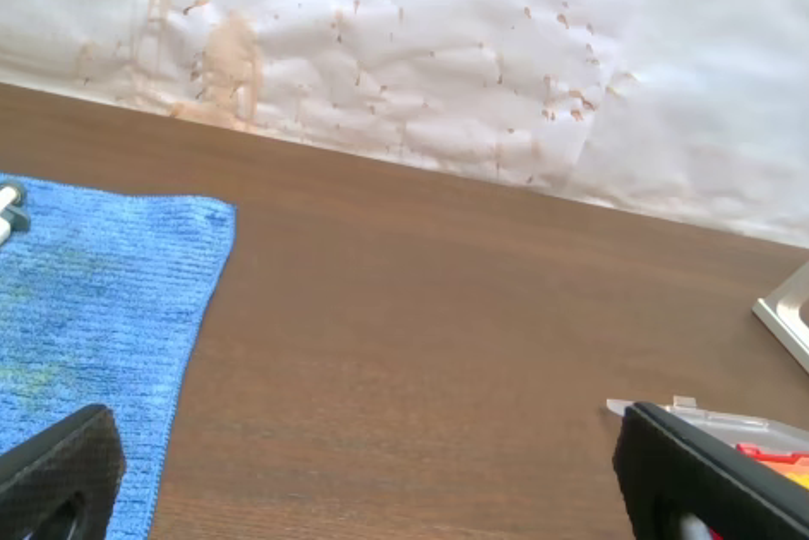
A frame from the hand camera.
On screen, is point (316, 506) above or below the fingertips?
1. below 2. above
1
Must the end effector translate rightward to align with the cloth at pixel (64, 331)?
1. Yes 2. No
2
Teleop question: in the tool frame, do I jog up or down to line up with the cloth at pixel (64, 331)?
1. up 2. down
2
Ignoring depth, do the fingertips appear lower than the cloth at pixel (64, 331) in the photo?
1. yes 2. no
1
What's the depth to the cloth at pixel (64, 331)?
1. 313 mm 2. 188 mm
1
